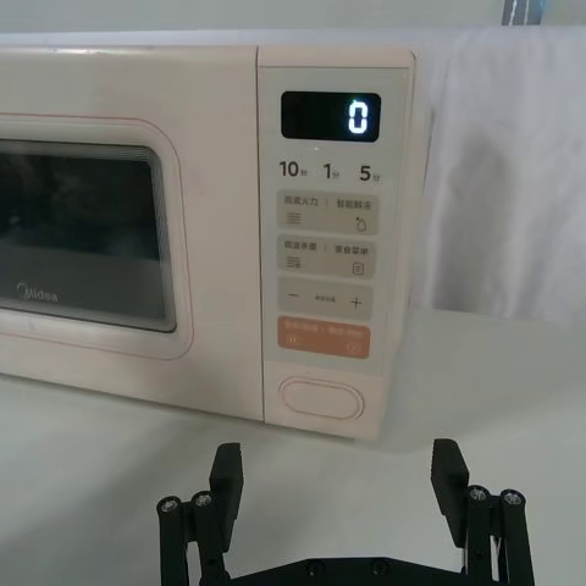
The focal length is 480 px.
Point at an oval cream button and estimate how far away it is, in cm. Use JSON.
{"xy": [320, 399], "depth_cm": 31.9}
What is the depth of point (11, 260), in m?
0.343
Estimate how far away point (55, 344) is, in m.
0.358
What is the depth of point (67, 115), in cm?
28.1
